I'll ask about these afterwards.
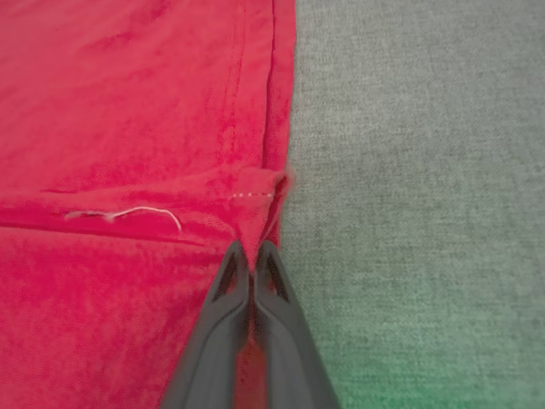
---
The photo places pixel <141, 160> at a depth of 0.123 m.
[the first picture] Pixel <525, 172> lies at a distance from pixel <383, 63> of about 0.065 m.
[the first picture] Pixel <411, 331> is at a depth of 0.098 m.
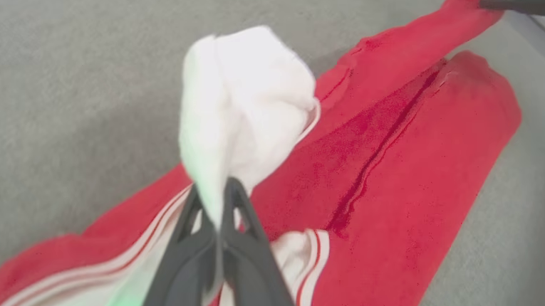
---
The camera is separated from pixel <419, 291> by 0.256 m.
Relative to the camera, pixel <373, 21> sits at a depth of 0.394 m.
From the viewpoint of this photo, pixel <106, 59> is 0.249 m away.
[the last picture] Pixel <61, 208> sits 0.187 m from the camera.
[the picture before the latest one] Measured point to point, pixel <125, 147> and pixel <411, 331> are 0.114 m apart.
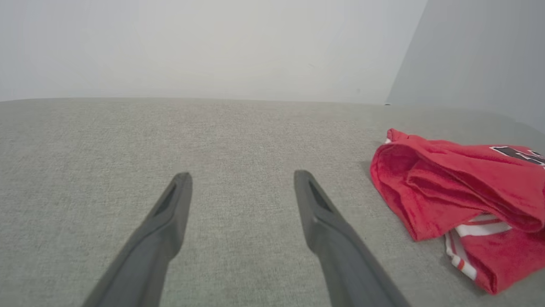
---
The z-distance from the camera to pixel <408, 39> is 0.674 m.
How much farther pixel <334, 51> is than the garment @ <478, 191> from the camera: 0.410 m.
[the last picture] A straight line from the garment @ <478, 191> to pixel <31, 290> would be 0.343 m long.
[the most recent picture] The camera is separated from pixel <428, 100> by 0.733 m.
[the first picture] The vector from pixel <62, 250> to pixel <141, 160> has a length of 0.041 m.
